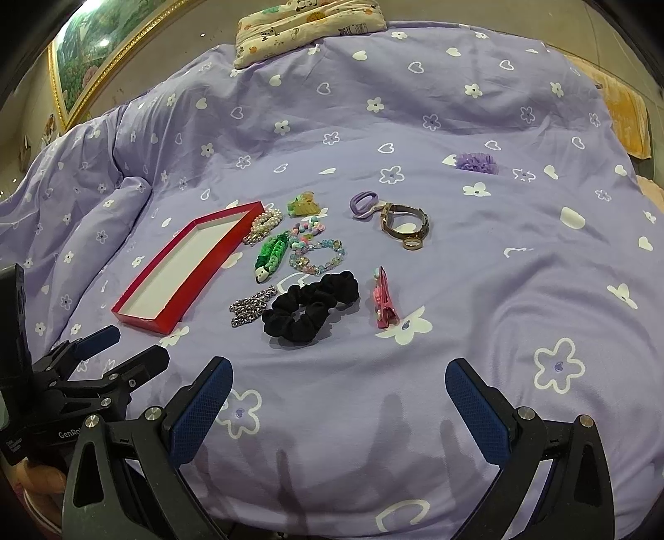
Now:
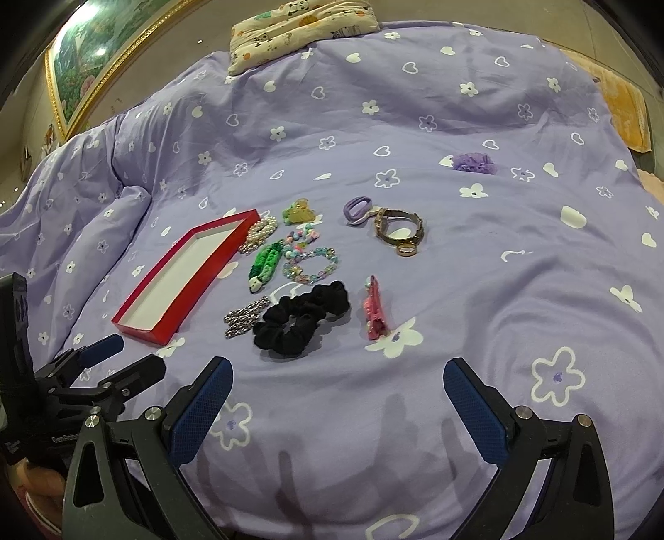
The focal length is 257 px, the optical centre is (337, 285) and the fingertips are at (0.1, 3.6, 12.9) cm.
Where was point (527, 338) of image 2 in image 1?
[529, 329]
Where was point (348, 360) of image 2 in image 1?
[358, 347]
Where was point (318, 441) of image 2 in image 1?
[325, 429]
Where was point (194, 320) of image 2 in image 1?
[198, 309]
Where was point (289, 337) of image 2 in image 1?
[299, 324]
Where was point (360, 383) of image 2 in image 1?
[370, 369]
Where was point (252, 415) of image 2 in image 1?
[262, 402]
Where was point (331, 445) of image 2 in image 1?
[339, 433]
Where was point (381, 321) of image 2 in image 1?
[391, 309]
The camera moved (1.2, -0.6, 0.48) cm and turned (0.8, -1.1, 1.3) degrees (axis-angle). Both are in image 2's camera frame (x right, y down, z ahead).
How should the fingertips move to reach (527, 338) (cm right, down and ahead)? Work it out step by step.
In image 1: (529, 329)
Lens distortion: too large to triangulate
Depth ~ 14.9 cm
Right of the camera ~ 14.2 cm
Down from the camera ~ 3.9 cm
From the fingertips = (right, down, depth) - fingertips = (14.2, 3.9, 14.9) - (0.1, 3.6, 12.9) = (14.1, 0.3, 2.0) cm
Between the fingers? no
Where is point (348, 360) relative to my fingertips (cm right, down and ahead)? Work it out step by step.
In image 1: (358, 347)
Lens distortion: small
Without the rotation = (358, 347) rotated by (-0.8, 1.1, -1.3) degrees = (365, 350)
Shift in x = 365 - 348 = 17 px
Pixels from centre = 365 - 337 = 28 px
Depth = (focal length * move right - pixels from centre * move ahead) / shift = (257 * 1.2 - 28 * 0.48) / 17 = (308.4 - 13.44) / 17 = 294.96 / 17 = 17.4 cm
Right of the camera ~ 0.8 cm
Down from the camera ~ 5.3 cm
From the fingertips = (right, down, depth) - fingertips = (0.8, 5.3, 17.4) - (0.1, 3.6, 12.9) = (0.7, 1.7, 4.5) cm
Between the fingers? no
